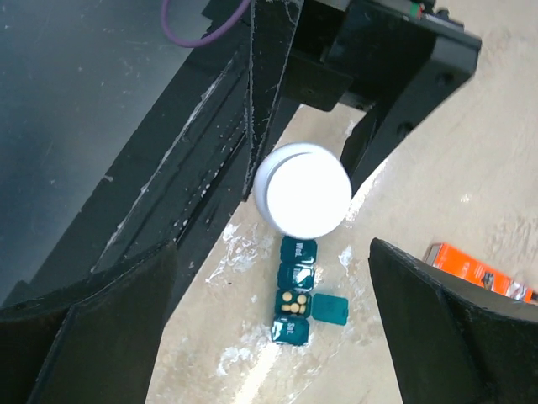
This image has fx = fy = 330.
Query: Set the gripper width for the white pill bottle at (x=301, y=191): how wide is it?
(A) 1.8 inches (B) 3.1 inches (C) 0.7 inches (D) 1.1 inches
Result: A
